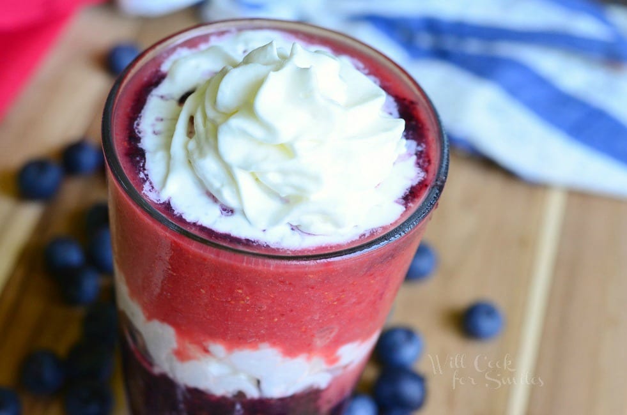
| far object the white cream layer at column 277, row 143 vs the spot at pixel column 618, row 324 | the spot at pixel column 618, row 324 |
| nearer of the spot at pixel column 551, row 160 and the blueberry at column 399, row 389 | the blueberry at column 399, row 389 |
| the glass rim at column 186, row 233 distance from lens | 23.6 centimetres |
